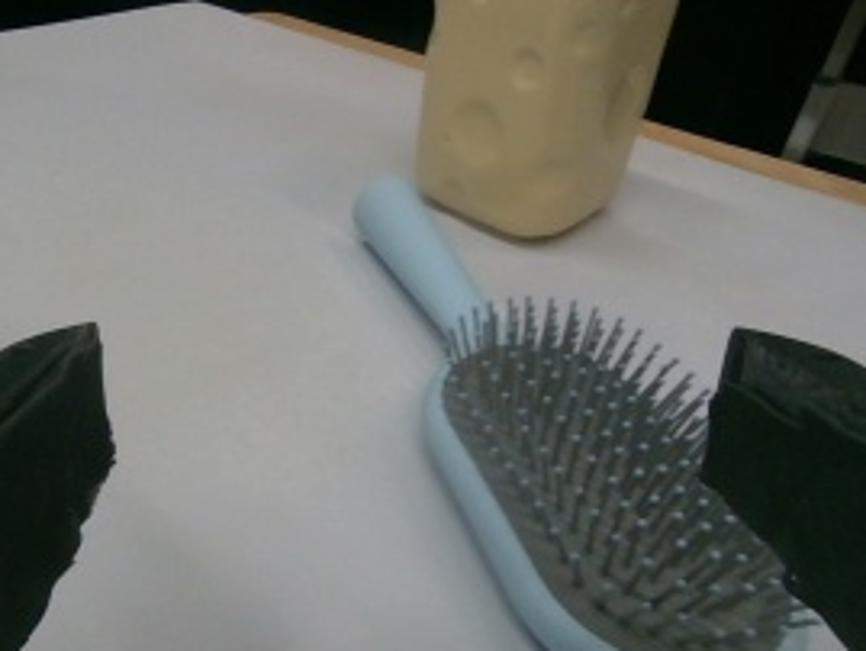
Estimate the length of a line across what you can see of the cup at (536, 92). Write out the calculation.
True size ≈ 9.9 cm
Opposite edges: (427, 74), (646, 111)
Size in pixels = √((646 - 427)² + (111 - 74)²) = 222 px
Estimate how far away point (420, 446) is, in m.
0.218
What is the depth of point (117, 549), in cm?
18.2
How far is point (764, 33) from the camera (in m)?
1.581
